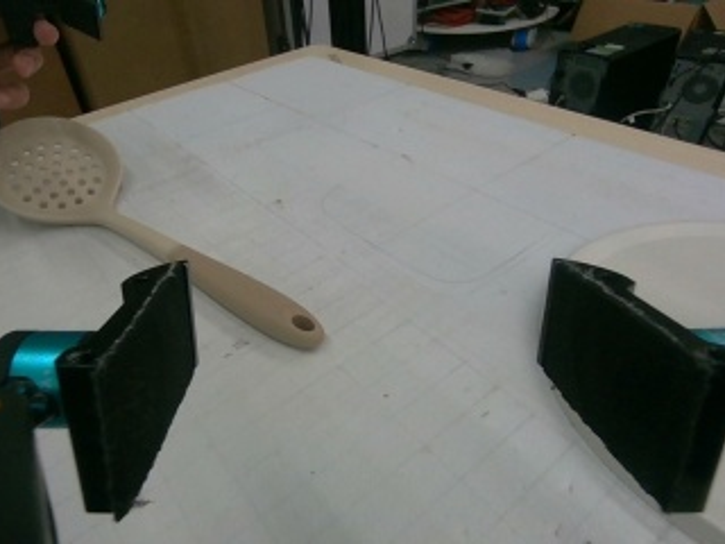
From the viewpoint of this photo, the spoon at (134, 232) is 0.337 m away.
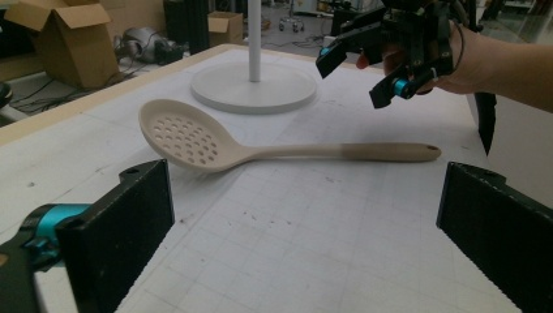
From the viewpoint of this photo, the spoon at (261, 153) is 0.310 m away.
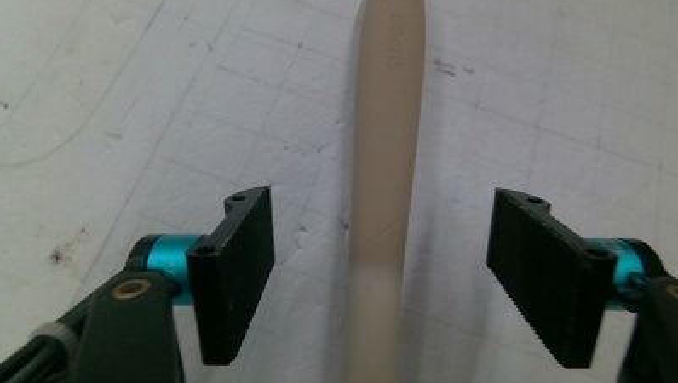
From the viewpoint of this photo, the wooden spoon at (385, 160) is 0.111 m away.
